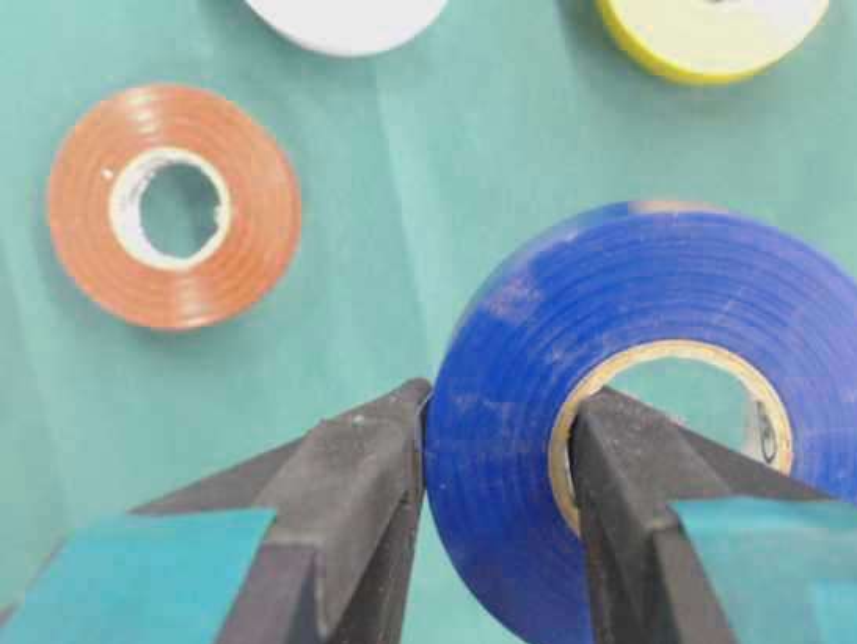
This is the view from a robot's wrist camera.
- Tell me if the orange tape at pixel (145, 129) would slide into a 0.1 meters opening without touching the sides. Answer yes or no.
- Yes
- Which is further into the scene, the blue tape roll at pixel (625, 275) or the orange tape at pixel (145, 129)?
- The orange tape
